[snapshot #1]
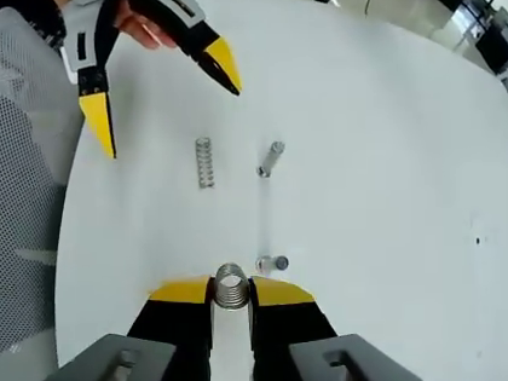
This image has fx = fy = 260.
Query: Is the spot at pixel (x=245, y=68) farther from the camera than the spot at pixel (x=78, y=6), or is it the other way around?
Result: The spot at pixel (x=245, y=68), it's more distant.
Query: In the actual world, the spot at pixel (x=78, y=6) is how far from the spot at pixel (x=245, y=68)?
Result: My estimate is 24.7 cm.
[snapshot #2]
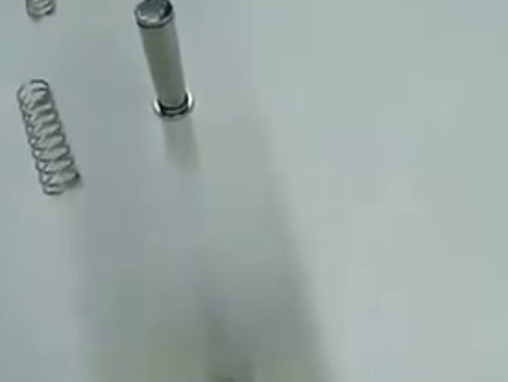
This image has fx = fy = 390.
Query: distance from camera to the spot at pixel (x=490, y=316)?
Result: The camera is 14.2 cm from the spot at pixel (x=490, y=316).
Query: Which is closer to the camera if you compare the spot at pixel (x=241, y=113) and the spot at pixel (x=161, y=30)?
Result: The spot at pixel (x=161, y=30), I think.
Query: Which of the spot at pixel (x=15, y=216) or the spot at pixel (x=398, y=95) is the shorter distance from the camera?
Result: That would be the spot at pixel (x=15, y=216).
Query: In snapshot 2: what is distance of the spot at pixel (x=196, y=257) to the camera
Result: It's 13.8 cm away.
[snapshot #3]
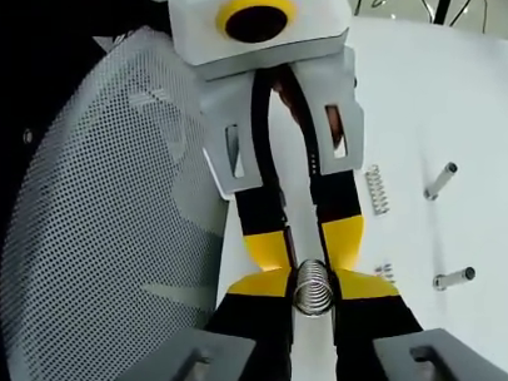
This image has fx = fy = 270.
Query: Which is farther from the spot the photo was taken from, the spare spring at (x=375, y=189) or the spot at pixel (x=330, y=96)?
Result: The spare spring at (x=375, y=189) is more distant.
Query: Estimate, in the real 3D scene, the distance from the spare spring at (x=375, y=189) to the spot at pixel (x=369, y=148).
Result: Approximately 5.7 cm.
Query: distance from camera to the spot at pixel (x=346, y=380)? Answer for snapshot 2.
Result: Roughly 12.6 cm.
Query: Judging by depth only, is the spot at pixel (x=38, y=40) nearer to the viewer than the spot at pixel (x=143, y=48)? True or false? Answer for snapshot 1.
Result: True.
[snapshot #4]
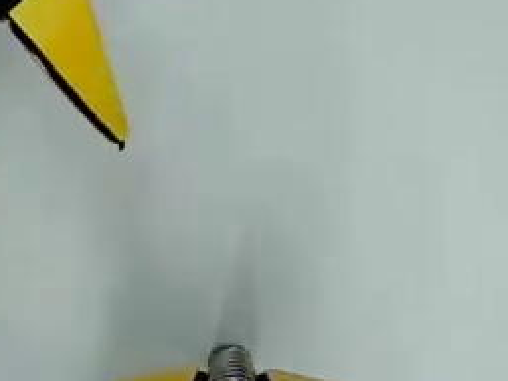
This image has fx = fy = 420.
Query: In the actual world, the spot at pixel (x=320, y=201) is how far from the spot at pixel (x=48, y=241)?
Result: The distance is about 11.3 cm.
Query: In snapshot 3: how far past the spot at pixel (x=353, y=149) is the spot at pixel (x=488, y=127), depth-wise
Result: About 15.3 cm further away.
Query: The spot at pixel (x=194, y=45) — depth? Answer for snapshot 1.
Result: Somewhere near 17.0 cm.
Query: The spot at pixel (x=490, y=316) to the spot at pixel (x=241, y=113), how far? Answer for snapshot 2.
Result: About 13.9 cm, straight-line.
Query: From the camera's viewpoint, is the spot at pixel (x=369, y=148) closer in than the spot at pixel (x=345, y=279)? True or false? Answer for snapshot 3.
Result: False.
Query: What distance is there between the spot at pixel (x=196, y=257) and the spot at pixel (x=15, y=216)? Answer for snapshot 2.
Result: Approximately 7.6 cm.
